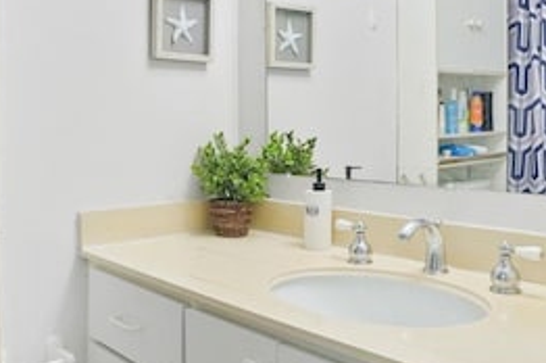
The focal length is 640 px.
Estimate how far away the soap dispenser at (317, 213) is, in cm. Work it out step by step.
Opposite edges: (319, 167), (316, 250)
Physical size ≈ 22.5 cm
Size in pixels = √((319 − 316)² + (250 − 167)²) = 83 px
Distance from the camera = focal length × physical size / size in pixels = 640 × 22.5 / 83 = 173.5 cm
